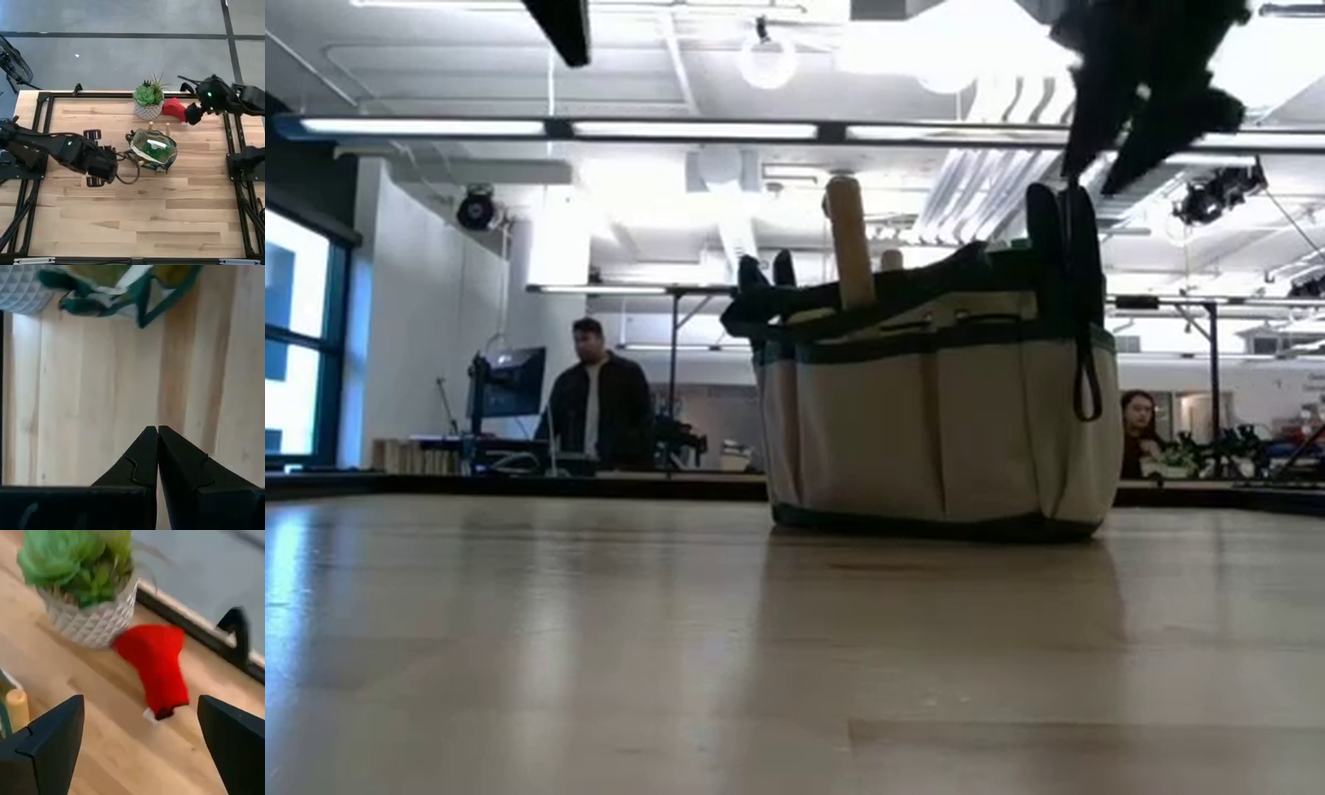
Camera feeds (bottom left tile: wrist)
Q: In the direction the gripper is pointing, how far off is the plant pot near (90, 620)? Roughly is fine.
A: 0.19 meters
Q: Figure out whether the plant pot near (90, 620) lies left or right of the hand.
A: left
